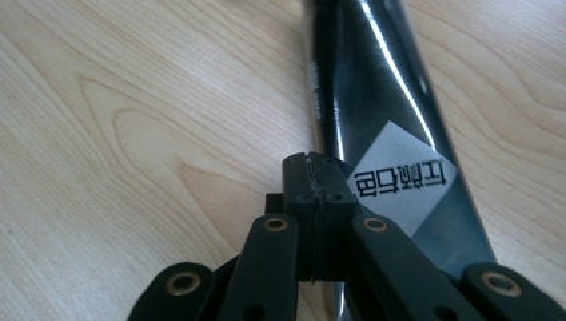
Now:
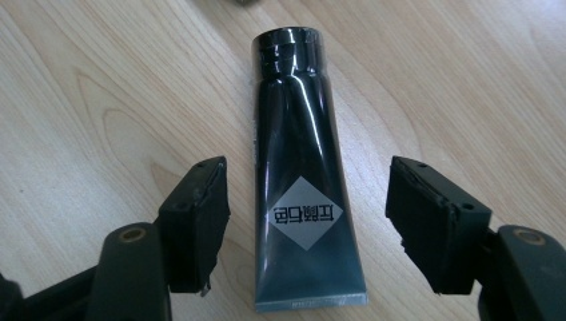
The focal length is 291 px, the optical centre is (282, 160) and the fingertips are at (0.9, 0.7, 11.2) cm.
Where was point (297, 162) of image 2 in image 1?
[381, 101]
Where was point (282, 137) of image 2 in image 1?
[355, 69]
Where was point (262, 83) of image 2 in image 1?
[318, 12]
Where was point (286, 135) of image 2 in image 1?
[360, 66]
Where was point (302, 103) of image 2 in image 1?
[366, 19]
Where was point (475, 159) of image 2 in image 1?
out of view
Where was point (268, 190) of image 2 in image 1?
[344, 148]
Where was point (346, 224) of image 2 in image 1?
[462, 188]
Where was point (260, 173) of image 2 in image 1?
[328, 129]
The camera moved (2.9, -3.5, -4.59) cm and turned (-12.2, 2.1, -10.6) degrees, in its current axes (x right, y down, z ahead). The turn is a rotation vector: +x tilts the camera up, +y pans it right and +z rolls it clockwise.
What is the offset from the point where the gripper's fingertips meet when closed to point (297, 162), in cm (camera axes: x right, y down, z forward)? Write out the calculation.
In image 1: (381, 101)
Lens distortion: small
With the camera's turn undone = (381, 101) rotated by (12.2, -2.1, 10.6) degrees = (390, 54)
Disparity in y = 54 - 162 = -108 px
Pixels from centre = 54 - 160 = -106 px
Depth = (focal length × move down - pixels from centre × move ahead) / disparity = (291 × (-3.5) - (-106) × (-4.59)) / (-108) = (-1018.5 - 486.54) / (-108) = -1505.04 / (-108) = 13.9 cm
Right of the camera = (x - centre x) × depth / focal length = (297 - 282) × 13.9 / 291 = 0.7 cm
Down from the camera = (y - centre y) × depth / focal length = (162 - 160) × 13.9 / 291 = 0.1 cm
Offset = (right, down, depth) - fingertips = (0.7, 0.1, 13.9) - (0.9, 0.7, 11.2) = (-0.2, -0.6, 2.7) cm
Between the fingers? no
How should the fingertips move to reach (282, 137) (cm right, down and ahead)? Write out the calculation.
In image 1: (355, 69)
Lens distortion: small
With the camera's turn undone = (355, 69) rotated by (12.2, -2.1, 10.6) degrees = (373, 13)
Disparity in y = 13 - 137 = -124 px
Pixels from centre = 13 - 160 = -147 px
Depth = (focal length × move down - pixels from centre × move ahead) / disparity = (291 × (-3.5) - (-147) × (-4.59)) / (-124) = (-1018.5 - 674.73) / (-124) = -1693.23 / (-124) = 13.7 cm
Right of the camera = (x - centre x) × depth / focal length = (282 - 282) × 13.7 / 291 = 0.0 cm
Down from the camera = (y - centre y) × depth / focal length = (137 - 160) × 13.7 / 291 = -1.1 cm
Offset = (right, down, depth) - fingertips = (0.0, -1.1, 13.7) - (0.9, 0.7, 11.2) = (-0.9, -1.8, 2.5) cm
Between the fingers? no
